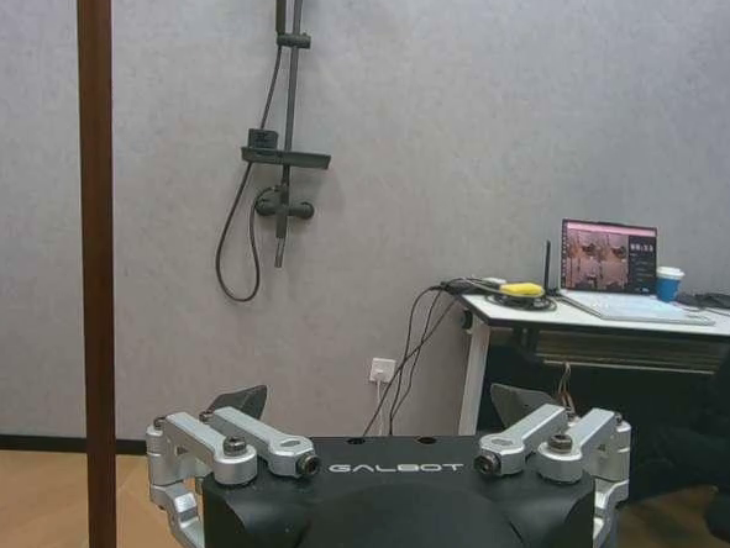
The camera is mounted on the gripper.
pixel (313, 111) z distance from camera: 1.6 meters
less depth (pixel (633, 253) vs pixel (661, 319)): Pixel (661, 319)
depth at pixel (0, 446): 1.7 meters
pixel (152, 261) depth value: 1.6 meters
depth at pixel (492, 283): 1.5 meters
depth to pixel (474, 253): 1.7 meters
